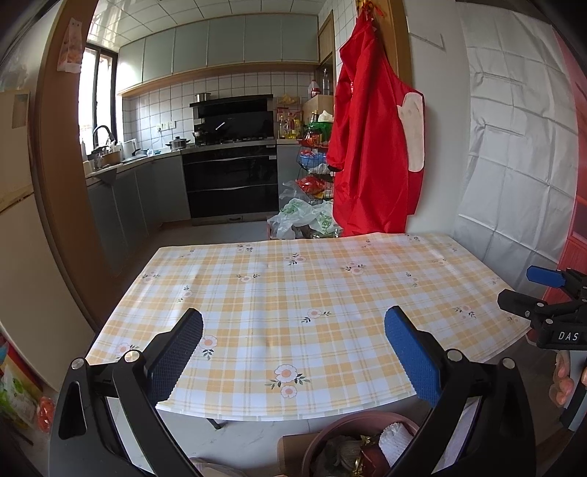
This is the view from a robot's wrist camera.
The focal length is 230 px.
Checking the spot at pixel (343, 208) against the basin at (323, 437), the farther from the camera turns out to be the spot at pixel (343, 208).
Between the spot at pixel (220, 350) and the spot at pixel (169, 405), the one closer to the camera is the spot at pixel (169, 405).
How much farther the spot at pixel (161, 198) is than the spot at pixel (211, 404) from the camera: 168.6 cm.
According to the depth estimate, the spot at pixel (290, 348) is 40.6 cm from the camera.
